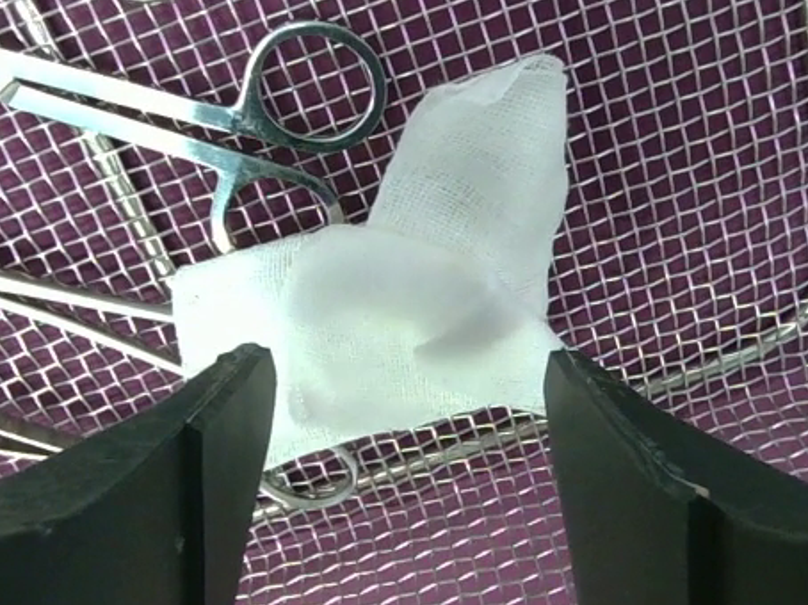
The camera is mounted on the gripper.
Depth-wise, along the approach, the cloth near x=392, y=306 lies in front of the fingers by 0.02 meters.
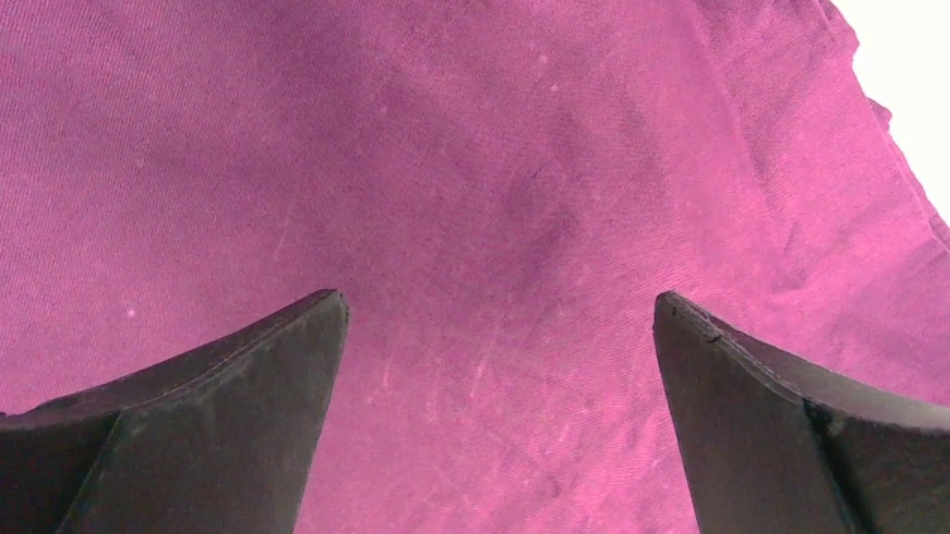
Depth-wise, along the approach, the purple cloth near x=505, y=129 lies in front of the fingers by 0.06 meters.
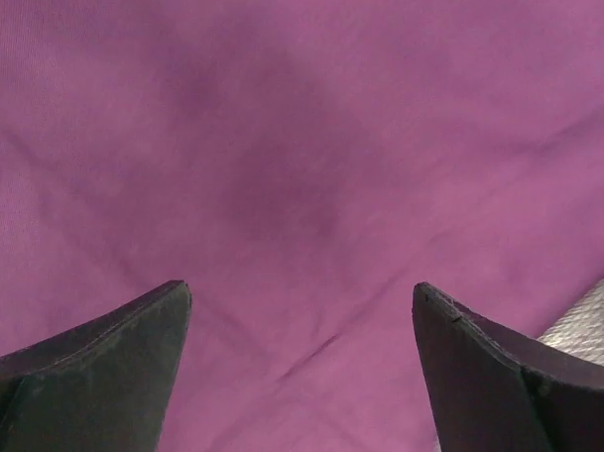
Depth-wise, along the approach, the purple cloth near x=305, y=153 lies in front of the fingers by 0.10 meters.
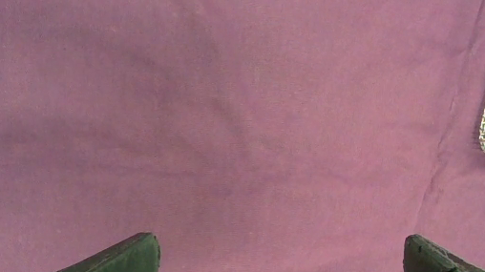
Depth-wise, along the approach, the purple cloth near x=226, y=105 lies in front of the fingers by 0.11 meters.
